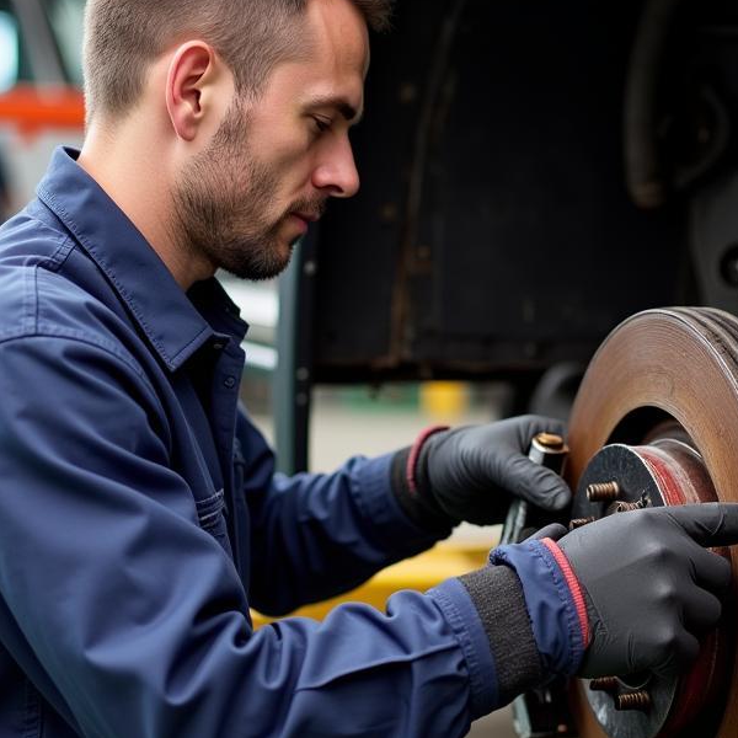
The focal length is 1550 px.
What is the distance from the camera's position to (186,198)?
4.33ft

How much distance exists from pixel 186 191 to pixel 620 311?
0.94 m

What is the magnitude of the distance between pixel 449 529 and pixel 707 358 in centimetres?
58

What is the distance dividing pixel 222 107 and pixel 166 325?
19cm

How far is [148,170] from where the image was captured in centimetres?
132

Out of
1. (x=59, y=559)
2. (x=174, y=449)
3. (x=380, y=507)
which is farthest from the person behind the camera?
(x=380, y=507)

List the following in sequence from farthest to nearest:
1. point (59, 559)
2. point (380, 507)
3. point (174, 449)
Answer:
point (380, 507) → point (174, 449) → point (59, 559)

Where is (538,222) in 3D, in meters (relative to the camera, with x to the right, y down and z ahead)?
(0.23, -0.20, 2.06)

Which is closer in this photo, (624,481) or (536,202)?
(624,481)

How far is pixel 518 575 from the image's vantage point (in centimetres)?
114

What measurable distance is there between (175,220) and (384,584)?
3.07 feet

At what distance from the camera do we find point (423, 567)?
2.28 meters

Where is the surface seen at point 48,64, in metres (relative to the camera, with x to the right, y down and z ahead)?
(-1.93, -1.83, 9.42)

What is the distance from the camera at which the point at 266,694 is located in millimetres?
1061

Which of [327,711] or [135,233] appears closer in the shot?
[327,711]

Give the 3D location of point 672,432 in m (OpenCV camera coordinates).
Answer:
(0.27, 0.06, 1.37)

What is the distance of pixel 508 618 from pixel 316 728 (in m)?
0.16

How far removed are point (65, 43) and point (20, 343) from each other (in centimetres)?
866

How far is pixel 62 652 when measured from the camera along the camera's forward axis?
3.44 feet

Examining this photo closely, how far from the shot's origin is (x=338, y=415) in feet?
28.1

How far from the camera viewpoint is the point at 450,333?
204cm

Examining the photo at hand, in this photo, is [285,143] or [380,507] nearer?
[285,143]

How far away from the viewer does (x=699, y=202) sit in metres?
2.04
